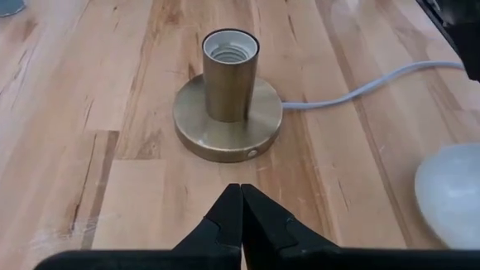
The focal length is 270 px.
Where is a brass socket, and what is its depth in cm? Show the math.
Position in the image: (230, 99)
Endpoints: (206, 158), (259, 47)
Apparent size = sqrt((259 - 206)^2 + (158 - 47)^2) = 123 px
Real size ≈ 9.4 cm
Distance = focal length * real size / apparent size = 270 * 9.4 / 123 = 20.6 cm
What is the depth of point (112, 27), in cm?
33.2
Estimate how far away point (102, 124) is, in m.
0.247
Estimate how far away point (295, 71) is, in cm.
28.7
